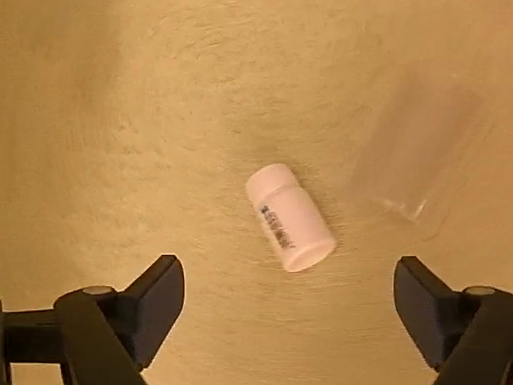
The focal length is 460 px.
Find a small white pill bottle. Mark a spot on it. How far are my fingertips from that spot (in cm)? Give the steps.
Where the fingertips would meet: at (296, 272), depth ≈ 13.1 cm
Small white pill bottle: at (288, 218), depth ≈ 20.6 cm
Ahead = object depth - fingertip depth = 20.6 - 13.1 = 7.5 cm
Right of the fingertips ≈ -0.4 cm
Down from the fingertips ≈ -0.6 cm
Distance = sqrt(ahead^2 + right^2 + down^2) = sqrt(7.5^2 + (-0.4)^2 + (-0.6)^2) = 7.5 cm
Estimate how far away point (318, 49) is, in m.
0.243
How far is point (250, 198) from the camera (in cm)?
21.6
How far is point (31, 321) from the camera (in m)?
0.080
